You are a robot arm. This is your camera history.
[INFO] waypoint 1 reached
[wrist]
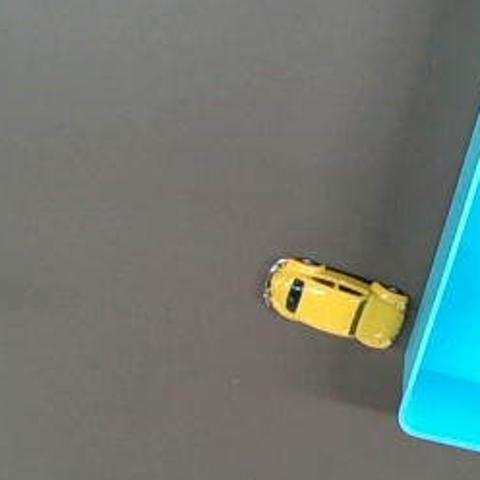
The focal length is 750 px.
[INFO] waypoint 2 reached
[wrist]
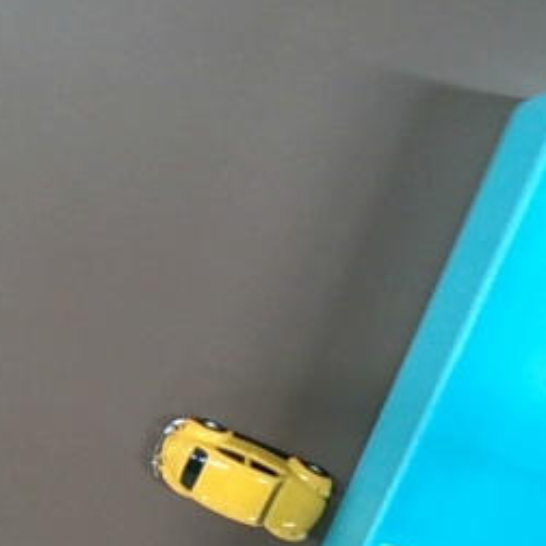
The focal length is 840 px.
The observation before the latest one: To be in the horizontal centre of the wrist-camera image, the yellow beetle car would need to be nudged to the left.
